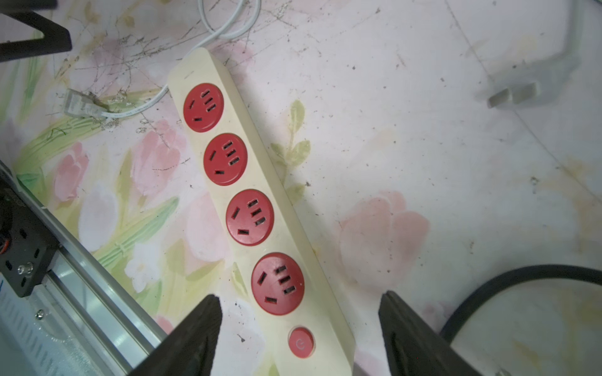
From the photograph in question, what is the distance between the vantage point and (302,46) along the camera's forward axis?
0.591 feet

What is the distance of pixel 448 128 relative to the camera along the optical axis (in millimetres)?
145

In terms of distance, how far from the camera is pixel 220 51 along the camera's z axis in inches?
8.02

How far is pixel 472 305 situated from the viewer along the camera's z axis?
129mm

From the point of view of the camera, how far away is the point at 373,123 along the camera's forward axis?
0.522ft

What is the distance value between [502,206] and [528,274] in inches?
1.47

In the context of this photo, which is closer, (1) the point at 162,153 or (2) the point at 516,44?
(2) the point at 516,44

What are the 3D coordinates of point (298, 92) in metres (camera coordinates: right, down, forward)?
(0.000, -0.072, 0.178)

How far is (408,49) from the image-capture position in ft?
0.514

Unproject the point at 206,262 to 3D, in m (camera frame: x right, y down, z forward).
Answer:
(-0.082, 0.066, 0.189)

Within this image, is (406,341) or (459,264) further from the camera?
(459,264)

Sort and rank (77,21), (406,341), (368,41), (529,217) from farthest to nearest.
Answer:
(77,21) > (368,41) > (529,217) > (406,341)

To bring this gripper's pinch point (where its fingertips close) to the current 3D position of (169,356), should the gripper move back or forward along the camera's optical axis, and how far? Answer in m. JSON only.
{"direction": "back", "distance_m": 0.033}

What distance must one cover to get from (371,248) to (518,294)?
8.6 centimetres

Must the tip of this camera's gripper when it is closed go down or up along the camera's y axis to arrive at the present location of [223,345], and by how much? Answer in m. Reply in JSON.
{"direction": "down", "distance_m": 0.077}

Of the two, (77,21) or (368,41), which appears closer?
(368,41)

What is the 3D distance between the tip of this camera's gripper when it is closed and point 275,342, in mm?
63

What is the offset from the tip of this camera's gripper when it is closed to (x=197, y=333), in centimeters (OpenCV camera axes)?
(-3.6, -0.1, -2.0)

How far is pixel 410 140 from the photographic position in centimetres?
15.1

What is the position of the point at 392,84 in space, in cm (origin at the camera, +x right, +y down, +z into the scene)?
(7.1, -7.0, 15.8)

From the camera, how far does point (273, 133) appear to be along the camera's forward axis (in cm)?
18.1

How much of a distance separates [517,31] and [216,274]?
279 millimetres

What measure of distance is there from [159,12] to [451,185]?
0.323 m

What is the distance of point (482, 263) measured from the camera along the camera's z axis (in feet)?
0.439

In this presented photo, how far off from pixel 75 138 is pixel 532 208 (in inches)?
17.11

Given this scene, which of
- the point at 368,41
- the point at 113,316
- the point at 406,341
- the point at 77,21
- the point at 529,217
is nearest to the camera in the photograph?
the point at 406,341

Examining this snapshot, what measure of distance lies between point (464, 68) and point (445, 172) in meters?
0.069
